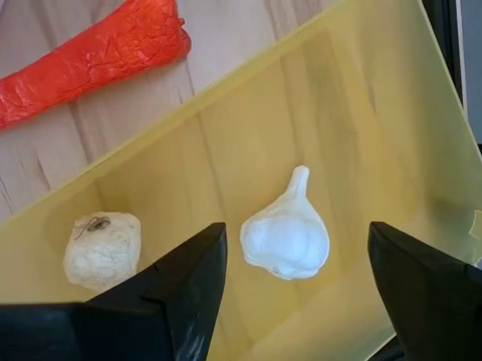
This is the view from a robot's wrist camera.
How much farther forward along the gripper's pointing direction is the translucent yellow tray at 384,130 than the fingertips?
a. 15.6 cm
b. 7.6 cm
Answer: a
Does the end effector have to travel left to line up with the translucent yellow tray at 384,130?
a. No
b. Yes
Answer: a
